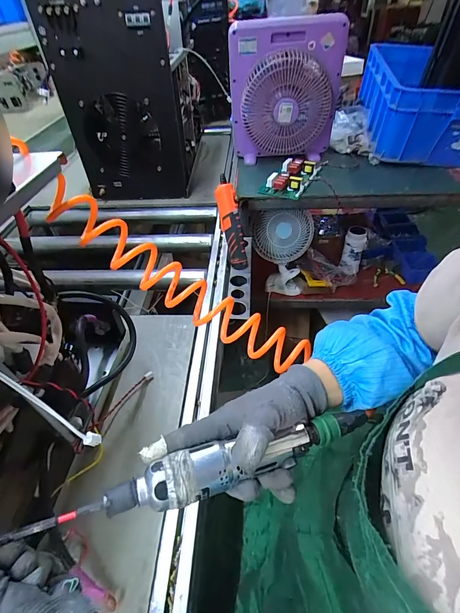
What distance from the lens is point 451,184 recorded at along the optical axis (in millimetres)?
907

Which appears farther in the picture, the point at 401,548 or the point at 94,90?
the point at 94,90

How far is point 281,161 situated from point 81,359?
81.4cm

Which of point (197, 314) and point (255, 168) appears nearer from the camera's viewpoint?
point (197, 314)

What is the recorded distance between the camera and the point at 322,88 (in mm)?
902

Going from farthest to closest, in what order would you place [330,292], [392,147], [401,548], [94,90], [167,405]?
[330,292] > [392,147] > [94,90] > [167,405] > [401,548]

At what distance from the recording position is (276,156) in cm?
99.0

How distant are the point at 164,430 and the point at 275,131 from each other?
86.0 cm

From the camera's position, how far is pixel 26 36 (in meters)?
0.963

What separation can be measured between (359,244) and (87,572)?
113.0 centimetres

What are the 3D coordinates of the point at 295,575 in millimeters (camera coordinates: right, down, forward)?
(88, 363, 429)

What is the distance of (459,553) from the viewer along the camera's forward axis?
0.194m

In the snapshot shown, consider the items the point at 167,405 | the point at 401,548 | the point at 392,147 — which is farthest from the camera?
the point at 392,147

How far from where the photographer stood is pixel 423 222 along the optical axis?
1660mm

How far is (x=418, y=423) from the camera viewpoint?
0.245 meters

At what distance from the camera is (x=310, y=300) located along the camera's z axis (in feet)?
3.848

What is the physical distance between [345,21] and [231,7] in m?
0.872

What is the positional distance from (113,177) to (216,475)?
86.9 cm

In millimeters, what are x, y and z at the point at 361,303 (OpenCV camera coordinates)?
(480, -11, 1158)

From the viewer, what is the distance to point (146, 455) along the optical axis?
0.275 metres

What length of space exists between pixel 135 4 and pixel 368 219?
1.145 meters

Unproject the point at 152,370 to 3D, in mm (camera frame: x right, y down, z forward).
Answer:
(-131, 109, 539)
